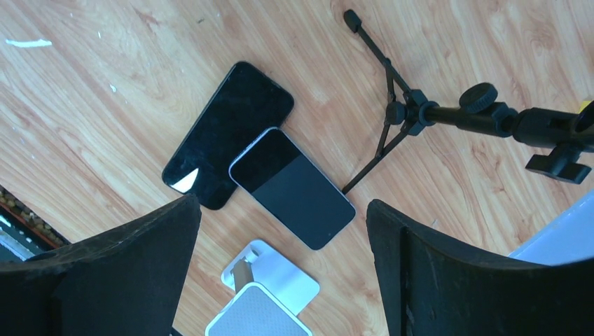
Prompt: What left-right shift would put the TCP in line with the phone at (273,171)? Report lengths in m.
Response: Left: 0.016 meters

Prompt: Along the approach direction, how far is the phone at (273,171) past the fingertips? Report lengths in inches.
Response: 4.5 inches

